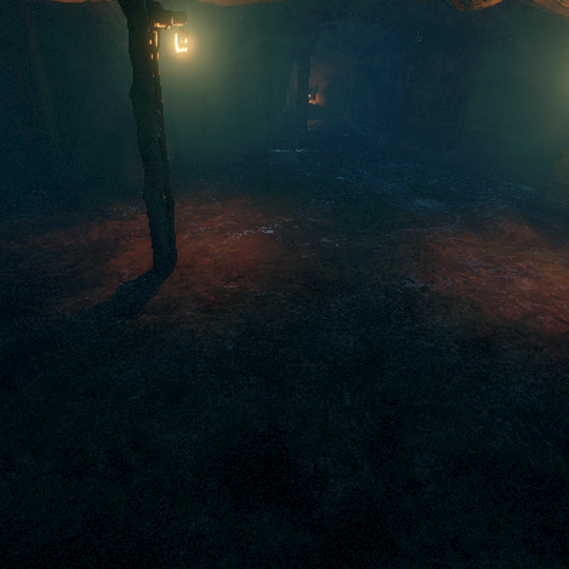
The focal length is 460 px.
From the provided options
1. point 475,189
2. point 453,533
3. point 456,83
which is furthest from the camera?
point 456,83

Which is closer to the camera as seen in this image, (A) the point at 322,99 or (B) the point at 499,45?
(B) the point at 499,45

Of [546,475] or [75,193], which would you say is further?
[75,193]

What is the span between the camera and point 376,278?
28.4 feet

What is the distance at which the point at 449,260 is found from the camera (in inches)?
371

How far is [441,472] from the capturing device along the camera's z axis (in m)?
4.87

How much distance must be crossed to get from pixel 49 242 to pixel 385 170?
10652 millimetres

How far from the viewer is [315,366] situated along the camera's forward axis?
6369 mm

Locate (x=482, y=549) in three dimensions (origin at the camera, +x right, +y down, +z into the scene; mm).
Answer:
(1840, 2461, 4139)

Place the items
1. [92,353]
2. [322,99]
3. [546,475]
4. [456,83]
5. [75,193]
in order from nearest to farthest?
[546,475] < [92,353] < [75,193] < [456,83] < [322,99]

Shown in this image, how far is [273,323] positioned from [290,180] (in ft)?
24.6

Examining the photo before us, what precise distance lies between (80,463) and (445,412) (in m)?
4.20

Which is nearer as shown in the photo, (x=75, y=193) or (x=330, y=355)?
(x=330, y=355)

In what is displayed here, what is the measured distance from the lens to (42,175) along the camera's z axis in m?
12.3

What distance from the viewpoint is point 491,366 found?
21.3 ft

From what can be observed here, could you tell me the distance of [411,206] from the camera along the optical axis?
12.3 m

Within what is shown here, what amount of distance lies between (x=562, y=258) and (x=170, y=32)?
439 inches

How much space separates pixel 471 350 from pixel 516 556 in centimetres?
323

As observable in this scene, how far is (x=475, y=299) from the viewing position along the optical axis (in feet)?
26.6

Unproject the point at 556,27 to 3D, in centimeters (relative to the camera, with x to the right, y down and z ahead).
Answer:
(791, -742, 1312)

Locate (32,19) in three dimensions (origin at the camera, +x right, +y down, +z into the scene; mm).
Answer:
(-5721, -6023, 10710)

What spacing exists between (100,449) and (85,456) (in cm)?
16

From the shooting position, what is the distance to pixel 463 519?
4402mm
